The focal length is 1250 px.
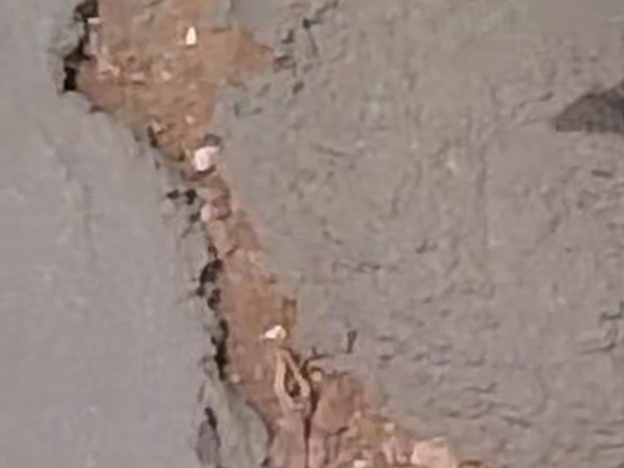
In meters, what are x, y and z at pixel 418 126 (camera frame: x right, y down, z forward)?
(0.062, -0.063, 0.734)

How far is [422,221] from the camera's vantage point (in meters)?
0.716

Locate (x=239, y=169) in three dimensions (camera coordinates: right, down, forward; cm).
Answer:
(-4.4, -4.0, 79.3)

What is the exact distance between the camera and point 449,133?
2.385ft

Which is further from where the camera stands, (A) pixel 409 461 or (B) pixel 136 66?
(B) pixel 136 66

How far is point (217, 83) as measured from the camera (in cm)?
82.1

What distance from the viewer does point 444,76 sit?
0.745 metres

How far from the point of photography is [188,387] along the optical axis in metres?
0.757

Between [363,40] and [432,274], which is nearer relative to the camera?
[432,274]

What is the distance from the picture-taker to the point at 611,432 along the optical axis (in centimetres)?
70.1

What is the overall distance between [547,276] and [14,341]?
32.6cm

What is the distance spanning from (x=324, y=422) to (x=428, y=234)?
136mm

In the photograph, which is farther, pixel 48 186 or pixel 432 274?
pixel 48 186

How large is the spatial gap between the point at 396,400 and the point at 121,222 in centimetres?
20.2

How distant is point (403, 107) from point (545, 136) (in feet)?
0.285

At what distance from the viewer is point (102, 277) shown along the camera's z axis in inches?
30.69

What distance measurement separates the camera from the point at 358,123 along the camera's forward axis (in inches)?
29.90

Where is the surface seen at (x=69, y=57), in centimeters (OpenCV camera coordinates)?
(-15.4, -11.2, 83.5)

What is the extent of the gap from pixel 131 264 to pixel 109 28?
165mm

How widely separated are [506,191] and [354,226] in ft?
0.305

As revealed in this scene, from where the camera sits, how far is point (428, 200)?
0.716 meters
